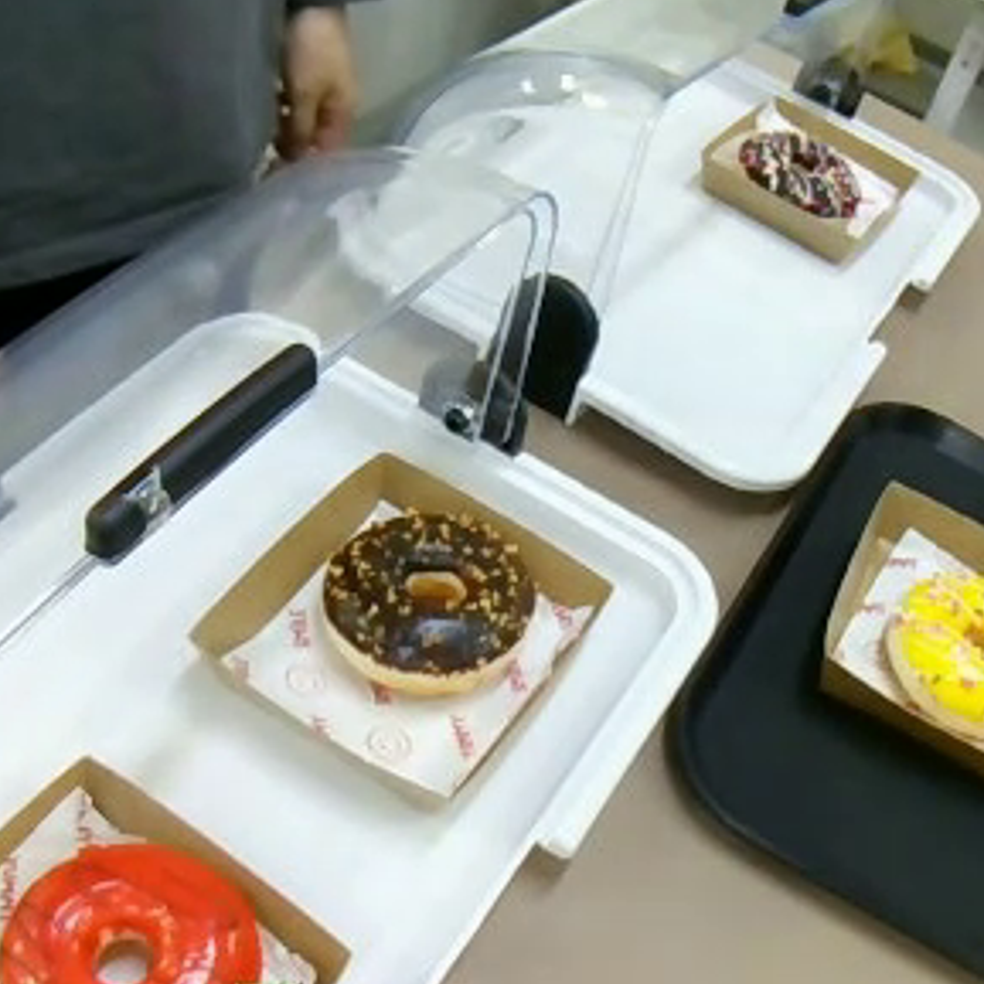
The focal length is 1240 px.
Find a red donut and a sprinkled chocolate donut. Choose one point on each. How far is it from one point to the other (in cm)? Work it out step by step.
Red donut: at (154, 903), depth ≈ 40.9 cm
Sprinkled chocolate donut: at (427, 590), depth ≈ 53.2 cm
Gap in the image plane ≈ 14.0 cm
Depth gap = 53.2 - 40.9 = 12.3 cm
Distance = √(gap in the image plane² + depth gap²) = √(14.0² + 12.3²) = 18.6 cm
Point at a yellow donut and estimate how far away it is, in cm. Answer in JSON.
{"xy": [972, 648], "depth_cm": 58.9}
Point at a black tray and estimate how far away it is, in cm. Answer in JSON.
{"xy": [958, 859], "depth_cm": 55.4}
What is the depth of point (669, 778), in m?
0.539
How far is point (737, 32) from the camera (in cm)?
68.0
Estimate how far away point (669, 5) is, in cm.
71.3
